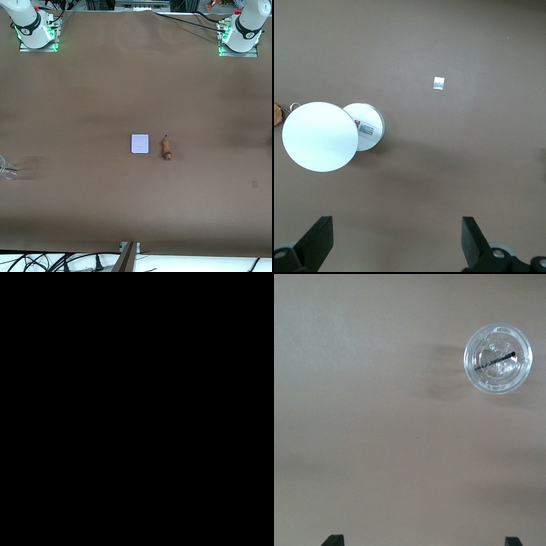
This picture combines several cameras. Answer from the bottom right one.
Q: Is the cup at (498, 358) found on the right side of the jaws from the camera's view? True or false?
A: true
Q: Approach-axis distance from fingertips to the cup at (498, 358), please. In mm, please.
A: 240
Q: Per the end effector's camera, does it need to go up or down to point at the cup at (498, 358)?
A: up
